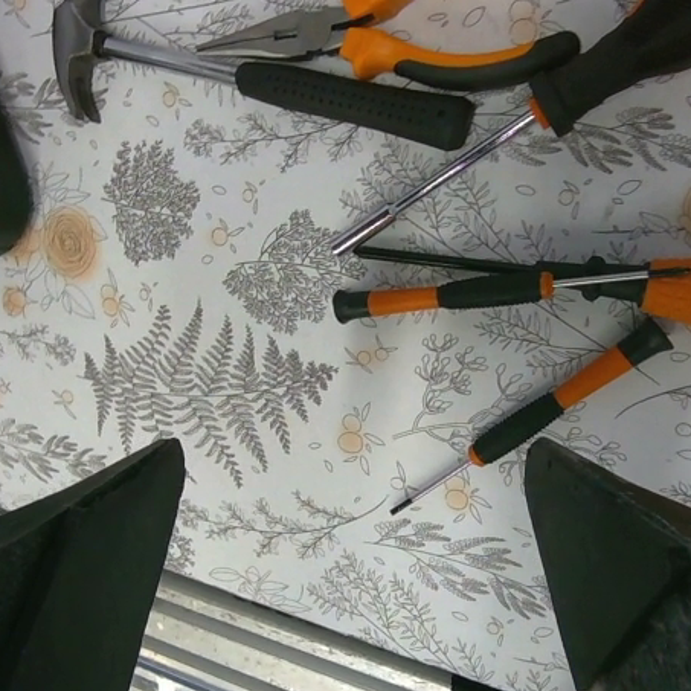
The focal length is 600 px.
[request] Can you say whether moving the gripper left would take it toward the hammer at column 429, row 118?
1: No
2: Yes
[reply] 1
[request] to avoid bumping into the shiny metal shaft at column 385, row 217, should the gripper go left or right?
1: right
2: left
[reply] 2
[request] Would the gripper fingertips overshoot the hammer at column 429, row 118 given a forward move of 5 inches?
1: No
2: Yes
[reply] 1
